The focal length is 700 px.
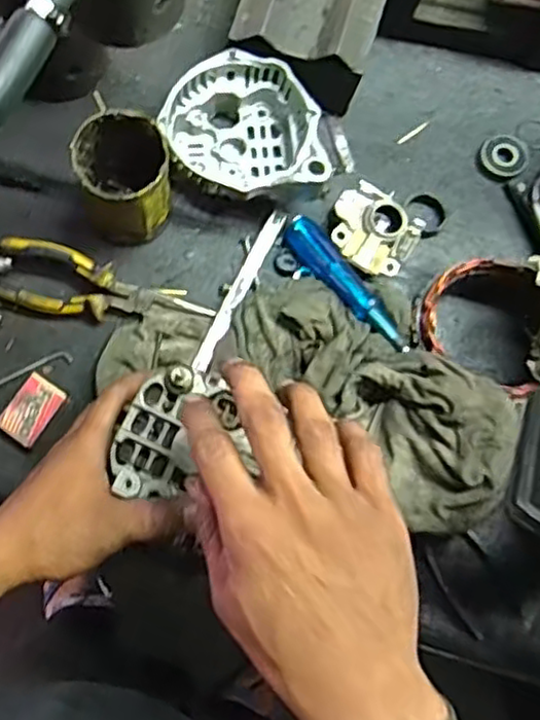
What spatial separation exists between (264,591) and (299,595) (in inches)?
0.60

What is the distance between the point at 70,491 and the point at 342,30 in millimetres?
430

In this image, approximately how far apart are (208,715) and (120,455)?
0.778m

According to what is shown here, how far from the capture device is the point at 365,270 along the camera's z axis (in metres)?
0.611

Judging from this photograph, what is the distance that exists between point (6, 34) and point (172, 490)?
0.967 feet

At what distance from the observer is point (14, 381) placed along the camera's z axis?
0.580m

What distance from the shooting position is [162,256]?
61.7 cm

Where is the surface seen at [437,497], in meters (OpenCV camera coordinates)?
(0.116, 0.096, 0.551)

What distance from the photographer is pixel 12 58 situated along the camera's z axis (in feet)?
1.230

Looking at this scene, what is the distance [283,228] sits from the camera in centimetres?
62.1

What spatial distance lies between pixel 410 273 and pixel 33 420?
35.3 cm

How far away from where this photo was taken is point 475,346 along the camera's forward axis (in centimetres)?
64.1

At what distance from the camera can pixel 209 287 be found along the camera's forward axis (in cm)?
61.3

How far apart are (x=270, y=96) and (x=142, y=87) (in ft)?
0.428

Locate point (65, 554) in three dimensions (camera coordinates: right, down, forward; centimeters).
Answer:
(-12.5, 11.4, 41.2)

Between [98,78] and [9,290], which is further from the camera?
[98,78]

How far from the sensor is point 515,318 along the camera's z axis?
2.130 feet

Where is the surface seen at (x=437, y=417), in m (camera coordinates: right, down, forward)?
(0.116, 0.038, 0.544)

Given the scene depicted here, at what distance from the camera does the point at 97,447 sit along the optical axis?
45.2 centimetres
